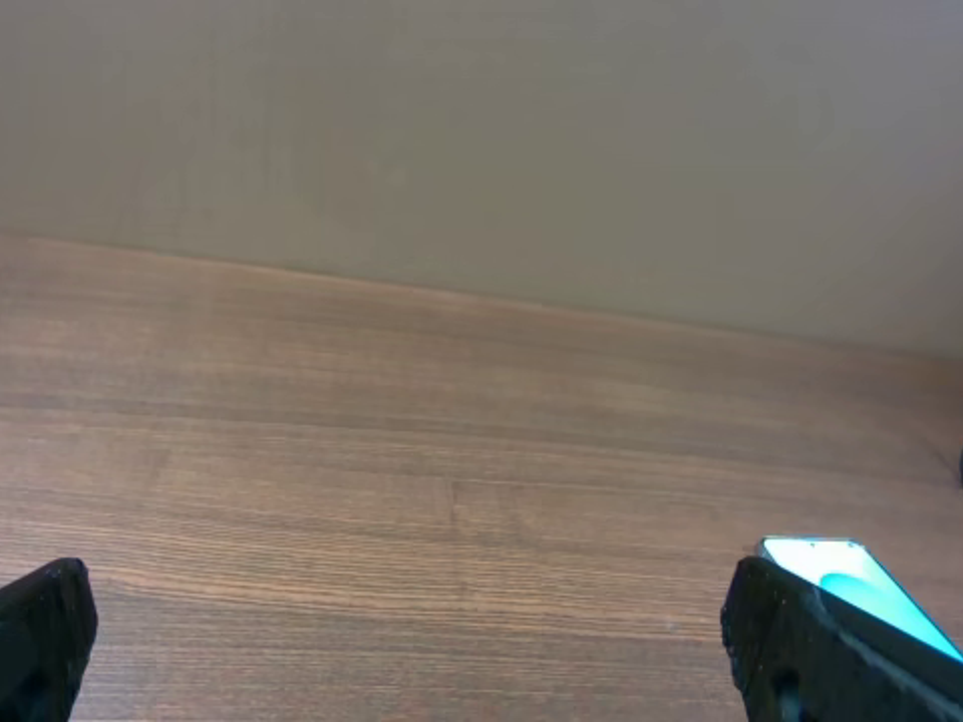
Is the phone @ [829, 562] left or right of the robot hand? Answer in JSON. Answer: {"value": "right"}
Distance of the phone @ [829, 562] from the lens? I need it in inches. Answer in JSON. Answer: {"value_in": 14.5}
